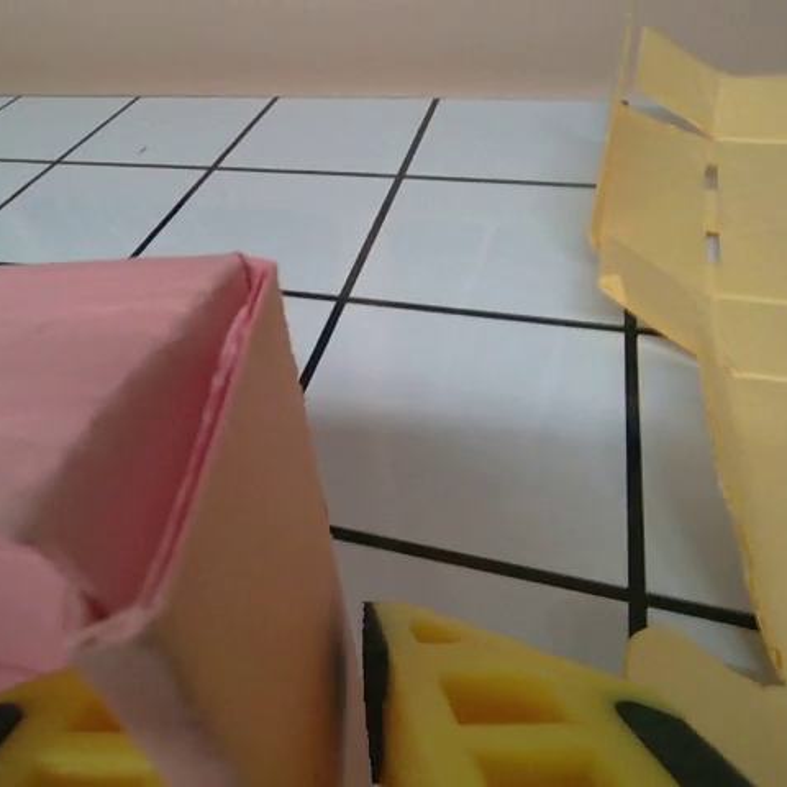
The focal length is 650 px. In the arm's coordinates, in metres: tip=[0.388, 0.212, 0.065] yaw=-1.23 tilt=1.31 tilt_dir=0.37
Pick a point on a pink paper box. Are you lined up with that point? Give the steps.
Pink paper box: at (46, 466)
Going straight down, the gripper lands at: (317, 639)
Error right in the image ~ -0.010 m
Error up in the image ~ -0.020 m (as if seen from straight overhead; perspective puts the point's pixel above the landing spot)
Image right, in the arm's axes = (cos(yaw), sin(yaw)) = (cos(-1.23), sin(-1.23)) = (0.334, -0.942)
Image up, in the arm's axes = (-sin(yaw), cos(yaw)) = (0.942, 0.334)
Move = error right * image right + error up * image up = -0.010 * (0.334, -0.942) + (-0.020) * (0.942, 0.334) = (-0.022, 0.003) m
Goal = tip + move = (0.388, 0.212) + (-0.022, 0.003) = (0.366, 0.215) m
Length of the move = sqrt((-0.022)**2 + 0.003**2) = 0.022 m
Lined up (within 0.02 m)? 0.022 >= 0.02, so no
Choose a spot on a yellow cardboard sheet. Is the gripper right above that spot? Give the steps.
Yellow cardboard sheet: at (709, 222)
Going straight down, the gripper lands at: (317, 639)
Error right in the image ~ 0.149 m
Error up in the image ~ 0.180 m
Image right, in the arm's axes = (cos(yaw), sin(yaw)) = (cos(-1.23), sin(-1.23)) = (0.334, -0.942)
Image up, in the arm's axes = (-sin(yaw), cos(yaw)) = (0.942, 0.334)
Move = error right * image right + error up * image up = 0.149 * (0.334, -0.942) + 0.180 * (0.942, 0.334) = (0.219, -0.080) m
Goal = tip + move = (0.388, 0.212) + (0.219, -0.080) = (0.607, 0.132) m
Length of the move = sqrt(0.219**2 + (-0.080)**2) = 0.233 m
Lined up (within 0.02 m)? 0.233 >= 0.02, so no
